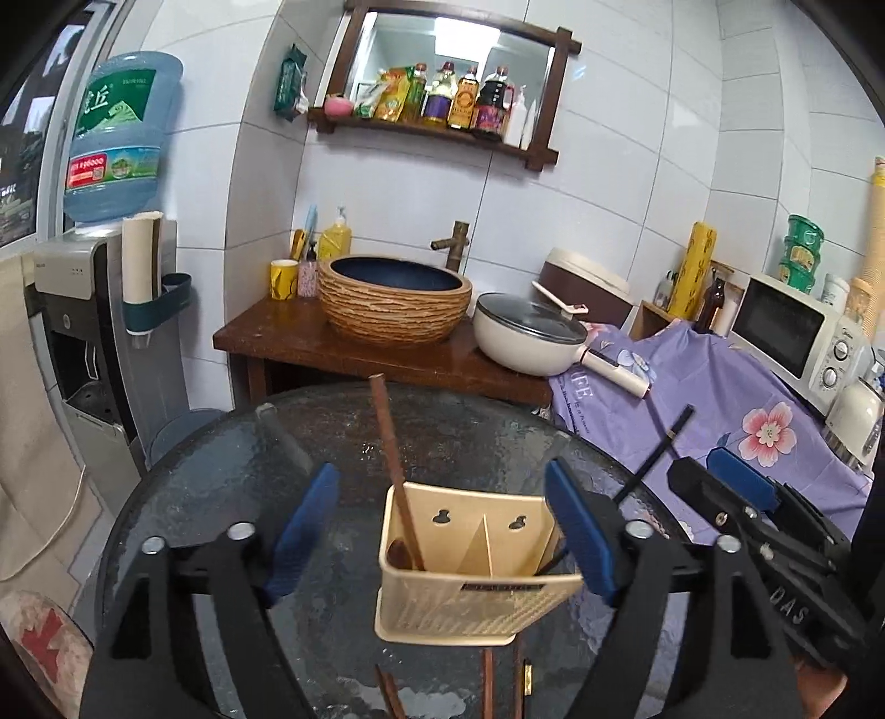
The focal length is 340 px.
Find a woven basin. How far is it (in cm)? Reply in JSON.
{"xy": [379, 300], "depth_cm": 66.2}
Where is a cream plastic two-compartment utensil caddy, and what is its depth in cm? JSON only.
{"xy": [484, 545], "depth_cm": 22.2}
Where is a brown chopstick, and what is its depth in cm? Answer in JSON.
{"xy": [379, 390], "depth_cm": 20.3}
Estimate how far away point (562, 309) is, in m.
0.789
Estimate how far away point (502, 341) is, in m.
0.727
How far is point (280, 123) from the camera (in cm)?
63.6
